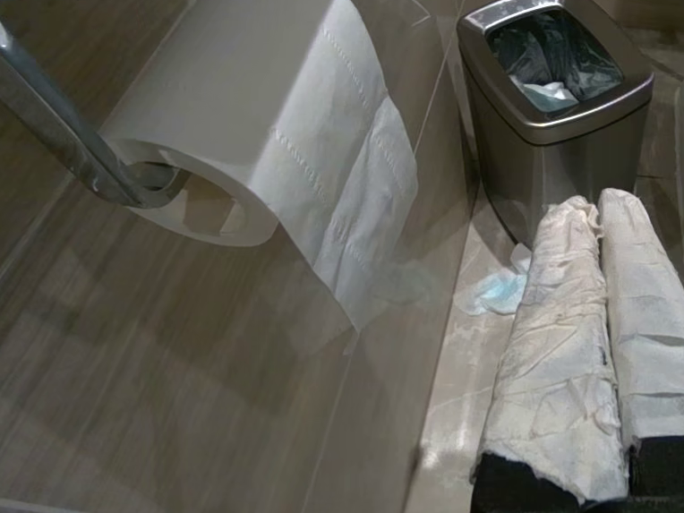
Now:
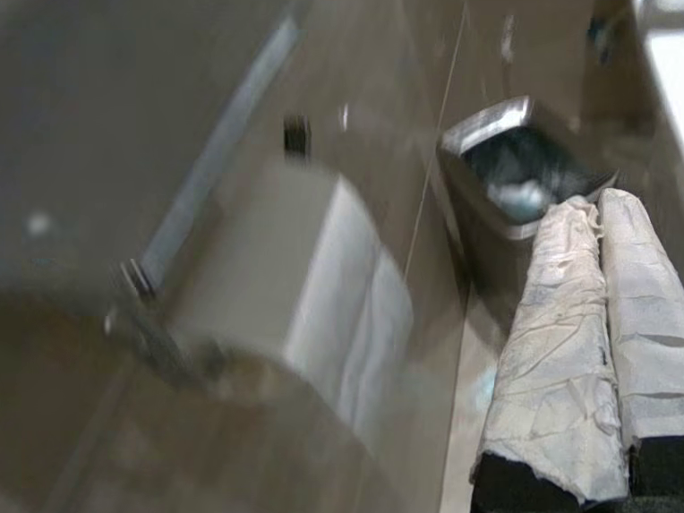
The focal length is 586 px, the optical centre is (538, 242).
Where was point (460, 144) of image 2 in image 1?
[483, 26]
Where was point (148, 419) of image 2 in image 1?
[94, 254]
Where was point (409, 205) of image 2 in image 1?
[422, 83]
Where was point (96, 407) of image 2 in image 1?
[22, 227]
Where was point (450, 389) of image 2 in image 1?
[449, 290]
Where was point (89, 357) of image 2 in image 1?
[13, 164]
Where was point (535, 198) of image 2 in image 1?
[560, 96]
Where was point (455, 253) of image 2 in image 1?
[466, 150]
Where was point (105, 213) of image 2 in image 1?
out of view
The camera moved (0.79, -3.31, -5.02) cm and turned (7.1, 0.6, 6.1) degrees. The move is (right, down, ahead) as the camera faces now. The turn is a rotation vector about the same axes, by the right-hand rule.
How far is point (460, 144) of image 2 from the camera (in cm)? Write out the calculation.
In image 1: (483, 26)
Lens distortion: small
With the camera's turn undone = (483, 26) rotated by (-7.1, -0.6, -6.1) degrees = (461, 112)
Shift in y = 112 - 144 = -32 px
Pixels from centre = 112 - 242 = -130 px
Depth = (focal length · move down - pixels from centre · move ahead) / shift = (586 · (-3.31) - (-130) · (-5.02)) / (-32) = (-1939.66 - 652.6) / (-32) = -2592.26 / (-32) = 81.0 cm
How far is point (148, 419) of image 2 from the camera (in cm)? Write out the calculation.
In image 1: (94, 254)
Lens distortion: small
With the camera's turn undone = (94, 254) rotated by (-7.1, -0.6, -6.1) degrees = (85, 376)
Shift in x = 85 - 148 = -63 px
Pixels from centre = 85 - 538 = -453 px
Depth = (focal length · move right - pixels from centre · move ahead) / shift = (586 · 0.79 - (-453) · (-5.02)) / (-63) = (462.94 - 2274.06) / (-63) = -1811.12 / (-63) = 28.7 cm
